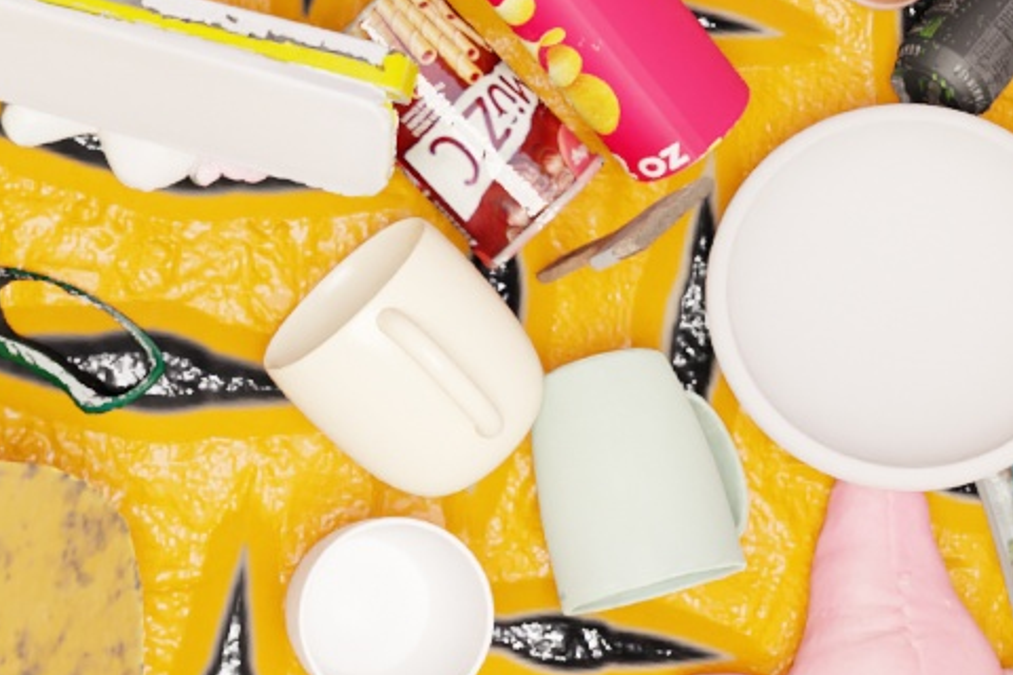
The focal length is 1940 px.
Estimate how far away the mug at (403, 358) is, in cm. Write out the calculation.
Opposite edges: (322, 278), (501, 465)
Actual span: about 11.0 cm
Apparent span = sqrt((501 - 322)^2 + (465 - 278)^2) = 259 px
Depth = focal length * actual span / apparent span = 1940 * 11.0 / 259 = 82.4 cm
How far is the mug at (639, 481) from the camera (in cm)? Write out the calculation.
Opposite edges: (609, 350), (666, 595)
Actual span: about 11.3 cm
Apparent span = sqrt((666 - 609)^2 + (595 - 350)^2) = 252 px
Depth = focal length * actual span / apparent span = 1940 * 11.3 / 252 = 87.0 cm
